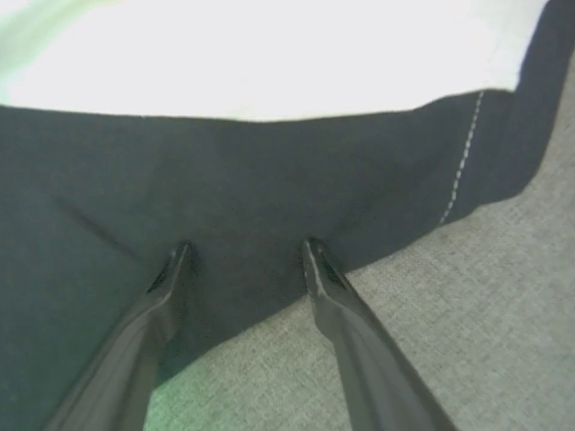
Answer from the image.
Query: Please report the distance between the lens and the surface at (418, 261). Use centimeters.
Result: 9.1 centimeters.
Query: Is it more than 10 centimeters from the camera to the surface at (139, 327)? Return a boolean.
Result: False
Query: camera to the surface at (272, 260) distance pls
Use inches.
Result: 3.8 inches from the camera.
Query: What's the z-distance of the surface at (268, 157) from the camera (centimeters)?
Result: 9.7 centimeters from the camera.
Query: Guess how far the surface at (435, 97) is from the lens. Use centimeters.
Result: 10.2 centimeters from the camera.
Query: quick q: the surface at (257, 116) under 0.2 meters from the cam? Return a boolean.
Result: True
